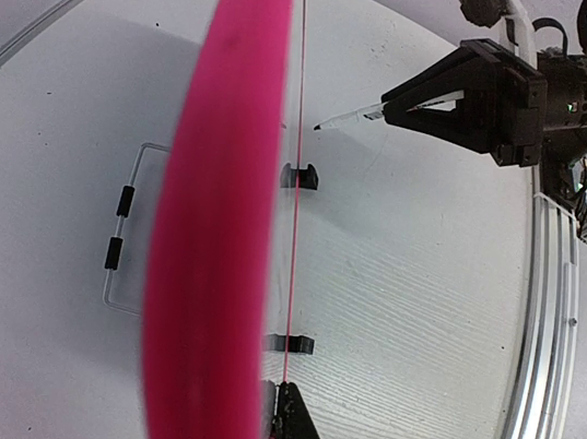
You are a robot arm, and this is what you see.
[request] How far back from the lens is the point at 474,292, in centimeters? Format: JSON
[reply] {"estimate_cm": 36.5}
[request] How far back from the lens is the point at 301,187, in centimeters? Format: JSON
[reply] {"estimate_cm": 36.1}
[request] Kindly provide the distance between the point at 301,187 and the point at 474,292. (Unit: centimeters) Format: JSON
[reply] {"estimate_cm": 21.8}
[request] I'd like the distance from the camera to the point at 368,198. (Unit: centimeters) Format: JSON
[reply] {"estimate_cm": 37.8}
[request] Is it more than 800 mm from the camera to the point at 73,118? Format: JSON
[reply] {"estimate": false}
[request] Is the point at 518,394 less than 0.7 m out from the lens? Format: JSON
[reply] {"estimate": true}
